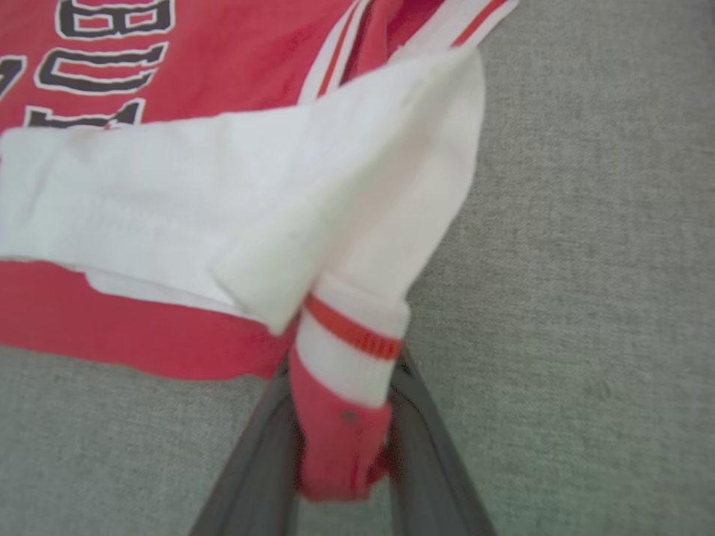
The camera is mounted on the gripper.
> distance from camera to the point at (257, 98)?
13.3 centimeters.
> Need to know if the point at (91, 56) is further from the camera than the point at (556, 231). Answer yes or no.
Yes.
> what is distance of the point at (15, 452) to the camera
11.4 centimeters.
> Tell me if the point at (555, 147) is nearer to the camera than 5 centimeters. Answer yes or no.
No.
